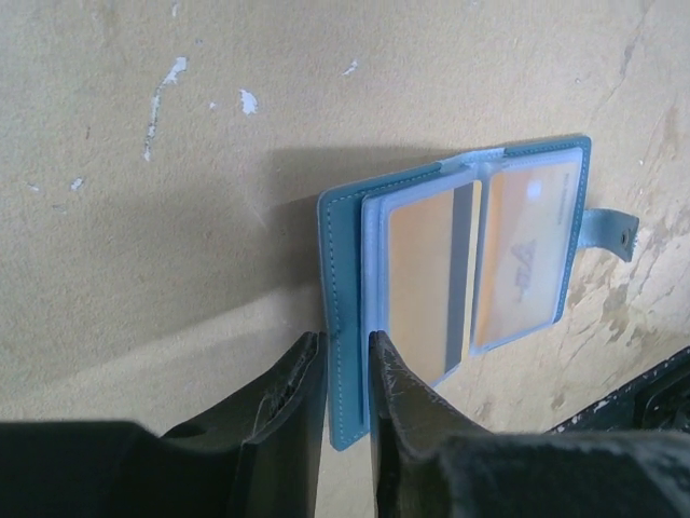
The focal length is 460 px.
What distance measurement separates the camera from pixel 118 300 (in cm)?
14.6

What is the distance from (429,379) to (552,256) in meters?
0.089

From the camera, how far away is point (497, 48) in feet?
0.586

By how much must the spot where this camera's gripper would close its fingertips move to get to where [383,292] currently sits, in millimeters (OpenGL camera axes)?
(13, 14, -17)

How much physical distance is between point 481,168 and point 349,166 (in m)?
0.055

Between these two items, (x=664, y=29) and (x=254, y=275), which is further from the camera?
(x=664, y=29)

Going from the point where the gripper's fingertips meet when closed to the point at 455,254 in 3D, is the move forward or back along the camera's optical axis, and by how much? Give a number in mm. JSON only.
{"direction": "forward", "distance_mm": 37}

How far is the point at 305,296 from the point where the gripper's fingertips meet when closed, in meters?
0.035

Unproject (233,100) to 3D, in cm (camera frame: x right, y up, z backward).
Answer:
(-3.3, 4.7, -14.1)

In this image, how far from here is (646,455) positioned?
0.030 metres

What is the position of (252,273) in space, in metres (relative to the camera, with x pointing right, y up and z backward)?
(-0.032, -0.005, -0.164)

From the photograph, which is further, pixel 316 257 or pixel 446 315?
pixel 446 315

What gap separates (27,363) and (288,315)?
0.081 metres

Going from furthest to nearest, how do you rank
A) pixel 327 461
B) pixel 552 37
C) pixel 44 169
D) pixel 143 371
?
pixel 327 461, pixel 552 37, pixel 143 371, pixel 44 169

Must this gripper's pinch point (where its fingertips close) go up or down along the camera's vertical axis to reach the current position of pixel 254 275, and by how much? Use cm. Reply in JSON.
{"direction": "up", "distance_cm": 2.1}

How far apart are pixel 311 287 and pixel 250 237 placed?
0.032 meters

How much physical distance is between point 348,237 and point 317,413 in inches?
2.42

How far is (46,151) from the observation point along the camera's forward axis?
0.124 meters

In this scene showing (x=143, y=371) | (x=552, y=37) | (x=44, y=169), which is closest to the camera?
(x=44, y=169)

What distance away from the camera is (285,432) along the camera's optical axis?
0.236 feet

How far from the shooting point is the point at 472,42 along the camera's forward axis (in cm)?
17.2

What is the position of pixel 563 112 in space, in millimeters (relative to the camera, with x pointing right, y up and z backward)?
(101, 67, -208)

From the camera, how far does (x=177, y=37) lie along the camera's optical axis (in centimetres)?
12.9

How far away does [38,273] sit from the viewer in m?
0.133

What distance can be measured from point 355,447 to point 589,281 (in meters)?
0.166

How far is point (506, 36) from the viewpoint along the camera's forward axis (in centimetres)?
17.9

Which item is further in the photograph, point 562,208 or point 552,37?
point 562,208
